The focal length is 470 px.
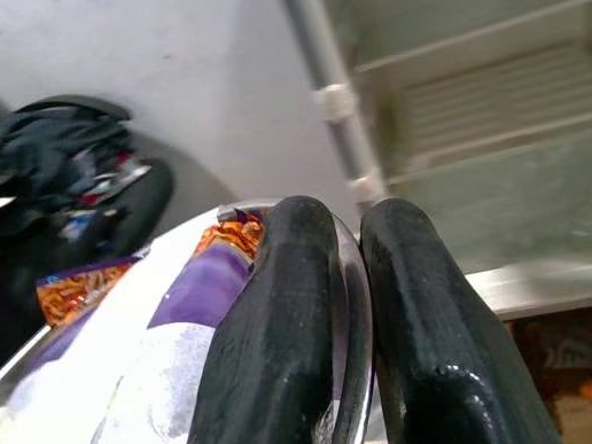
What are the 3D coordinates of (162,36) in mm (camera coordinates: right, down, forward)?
(-285, -396, 976)

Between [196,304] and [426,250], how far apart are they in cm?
7.0

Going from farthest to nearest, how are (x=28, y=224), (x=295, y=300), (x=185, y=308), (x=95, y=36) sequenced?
(x=95, y=36), (x=28, y=224), (x=185, y=308), (x=295, y=300)

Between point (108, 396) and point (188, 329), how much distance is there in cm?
2.4

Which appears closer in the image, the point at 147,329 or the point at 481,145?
the point at 147,329

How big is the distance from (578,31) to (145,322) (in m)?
0.90

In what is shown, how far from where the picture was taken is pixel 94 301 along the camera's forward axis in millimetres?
169

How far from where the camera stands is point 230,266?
0.14m

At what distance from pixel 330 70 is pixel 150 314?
0.43 m

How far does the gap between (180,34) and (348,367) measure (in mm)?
1014

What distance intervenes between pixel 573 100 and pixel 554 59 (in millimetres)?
160

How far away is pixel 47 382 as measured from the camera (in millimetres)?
139

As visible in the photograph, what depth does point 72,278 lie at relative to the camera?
7.17 inches

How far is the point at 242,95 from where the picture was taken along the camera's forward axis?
102.5cm

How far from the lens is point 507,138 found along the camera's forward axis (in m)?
0.63

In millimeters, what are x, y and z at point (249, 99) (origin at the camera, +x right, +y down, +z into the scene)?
(-104, -274, 1026)

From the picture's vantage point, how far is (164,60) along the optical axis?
3.315 ft

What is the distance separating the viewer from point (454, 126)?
0.70 m

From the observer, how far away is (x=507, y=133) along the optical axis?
2.070 feet

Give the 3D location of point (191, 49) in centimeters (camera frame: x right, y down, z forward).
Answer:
(-22.5, -36.8, 98.1)

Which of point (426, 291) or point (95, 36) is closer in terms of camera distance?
point (426, 291)

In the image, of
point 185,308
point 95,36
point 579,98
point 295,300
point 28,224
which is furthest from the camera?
point 95,36

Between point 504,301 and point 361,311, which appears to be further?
point 504,301
